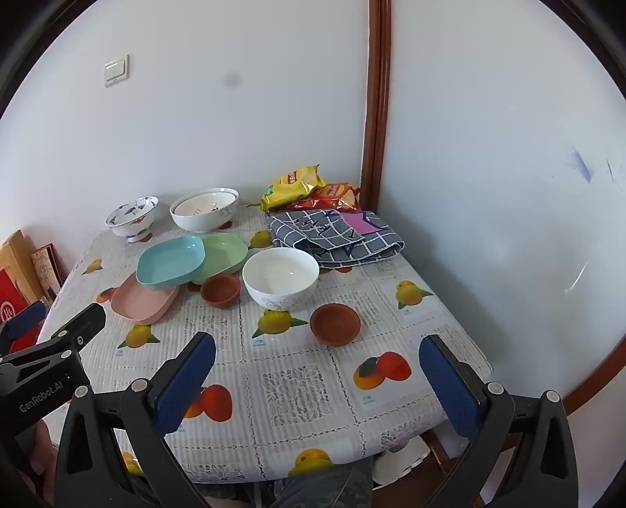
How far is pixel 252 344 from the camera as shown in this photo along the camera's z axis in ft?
1.075

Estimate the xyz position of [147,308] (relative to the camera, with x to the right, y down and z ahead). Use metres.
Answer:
(-0.312, 0.076, 0.356)

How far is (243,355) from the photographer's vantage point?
311 millimetres

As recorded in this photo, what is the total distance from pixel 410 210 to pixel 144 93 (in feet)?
2.863

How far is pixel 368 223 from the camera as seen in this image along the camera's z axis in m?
0.550

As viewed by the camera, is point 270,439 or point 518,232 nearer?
point 270,439

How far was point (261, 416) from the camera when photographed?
0.247 meters

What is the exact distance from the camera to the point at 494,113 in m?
0.303

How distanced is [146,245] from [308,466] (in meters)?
0.620

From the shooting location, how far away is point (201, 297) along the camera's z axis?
1.184 ft

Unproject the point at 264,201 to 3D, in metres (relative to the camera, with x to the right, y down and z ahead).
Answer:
(-0.144, -0.177, 0.627)

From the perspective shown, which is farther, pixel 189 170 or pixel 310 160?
pixel 310 160

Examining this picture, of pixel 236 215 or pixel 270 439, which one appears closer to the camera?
pixel 270 439

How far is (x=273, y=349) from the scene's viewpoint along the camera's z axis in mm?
325

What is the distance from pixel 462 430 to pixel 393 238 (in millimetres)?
454

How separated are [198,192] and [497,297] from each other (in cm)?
82.3

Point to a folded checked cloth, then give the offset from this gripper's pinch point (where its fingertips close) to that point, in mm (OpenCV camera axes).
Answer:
[333, 238], offset (31, -97, 385)

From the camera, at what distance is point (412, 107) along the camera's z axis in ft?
1.704
